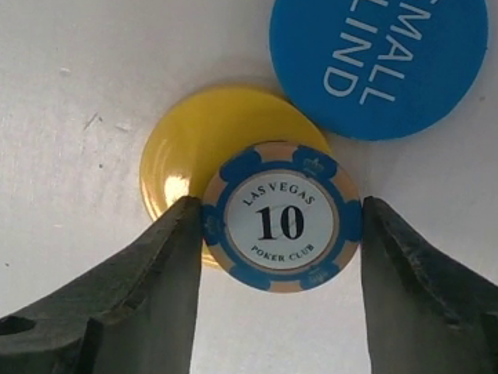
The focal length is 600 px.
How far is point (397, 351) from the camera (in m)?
0.099
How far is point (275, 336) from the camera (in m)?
0.170
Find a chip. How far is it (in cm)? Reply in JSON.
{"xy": [282, 202], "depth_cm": 14.0}
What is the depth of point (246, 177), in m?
0.139
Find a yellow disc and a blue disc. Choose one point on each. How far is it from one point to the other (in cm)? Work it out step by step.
Yellow disc: pixel (233, 117), depth ≈ 14.3 cm
Blue disc: pixel (380, 11), depth ≈ 13.3 cm
Gap in the image plane ≈ 4.1 cm
Depth gap = 14.3 - 13.3 = 1.0 cm
Distance = √(gap in the image plane² + depth gap²) = √(4.1² + 1.0²) = 4.2 cm
